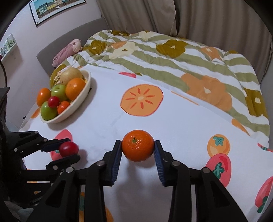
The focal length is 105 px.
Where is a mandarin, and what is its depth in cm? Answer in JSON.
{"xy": [138, 147], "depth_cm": 10.0}
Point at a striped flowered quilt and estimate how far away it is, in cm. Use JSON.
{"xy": [170, 56], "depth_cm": 59.1}
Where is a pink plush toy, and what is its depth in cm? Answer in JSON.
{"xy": [66, 51], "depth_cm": 74.5}
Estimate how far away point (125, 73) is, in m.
0.29
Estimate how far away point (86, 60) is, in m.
0.80
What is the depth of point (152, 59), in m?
0.61
